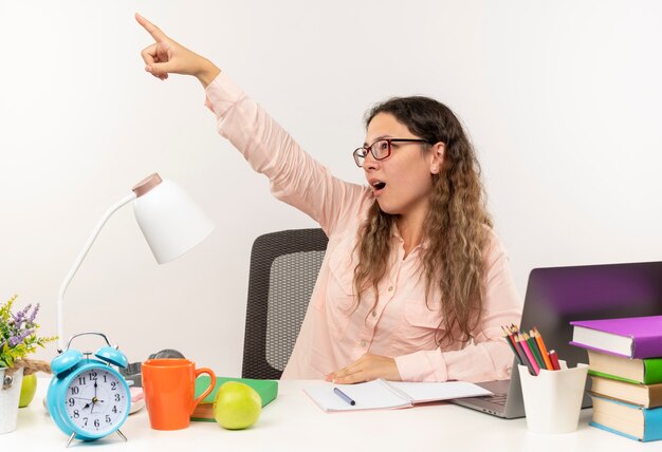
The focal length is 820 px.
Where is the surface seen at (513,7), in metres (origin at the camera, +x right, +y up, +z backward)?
(0.72, 0.86, -3.24)

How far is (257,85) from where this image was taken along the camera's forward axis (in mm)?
3031

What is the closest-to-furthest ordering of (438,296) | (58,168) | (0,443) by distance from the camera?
(0,443) → (438,296) → (58,168)

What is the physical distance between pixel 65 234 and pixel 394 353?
1.38 m

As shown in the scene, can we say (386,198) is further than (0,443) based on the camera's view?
Yes

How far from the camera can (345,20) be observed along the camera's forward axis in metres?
3.11

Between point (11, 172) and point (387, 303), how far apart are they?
156cm

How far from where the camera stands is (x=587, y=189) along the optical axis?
3287 millimetres

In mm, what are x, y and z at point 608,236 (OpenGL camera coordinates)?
(1121, -41, -3307)

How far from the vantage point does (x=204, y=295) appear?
3045 millimetres

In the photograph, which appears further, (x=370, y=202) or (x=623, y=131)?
(x=623, y=131)

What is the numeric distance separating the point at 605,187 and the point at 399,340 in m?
1.48

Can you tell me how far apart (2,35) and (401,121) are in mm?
1531

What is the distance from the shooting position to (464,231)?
2.28 m

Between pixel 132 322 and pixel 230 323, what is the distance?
0.36 meters

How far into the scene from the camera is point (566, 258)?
3.26 m

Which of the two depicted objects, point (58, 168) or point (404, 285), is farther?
point (58, 168)

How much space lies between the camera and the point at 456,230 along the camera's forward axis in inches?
89.6

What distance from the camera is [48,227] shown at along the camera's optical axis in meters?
2.97

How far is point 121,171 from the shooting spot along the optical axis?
2982mm

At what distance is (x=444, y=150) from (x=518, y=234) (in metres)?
0.97

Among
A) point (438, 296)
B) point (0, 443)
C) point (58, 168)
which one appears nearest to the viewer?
point (0, 443)

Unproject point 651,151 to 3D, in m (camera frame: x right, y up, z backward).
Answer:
(1.30, 0.30, -3.32)
